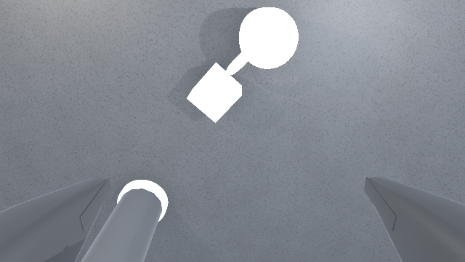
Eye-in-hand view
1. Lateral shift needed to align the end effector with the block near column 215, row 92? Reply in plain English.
Maybe 29 mm to the left.
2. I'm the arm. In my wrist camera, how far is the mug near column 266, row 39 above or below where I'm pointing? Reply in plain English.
The mug near column 266, row 39 is 17 mm up.
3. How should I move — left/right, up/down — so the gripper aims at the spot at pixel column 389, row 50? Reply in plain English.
232 mm to the right and 1 mm up, roughly.
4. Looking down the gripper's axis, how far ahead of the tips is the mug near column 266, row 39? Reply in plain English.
That'd be 368 mm.
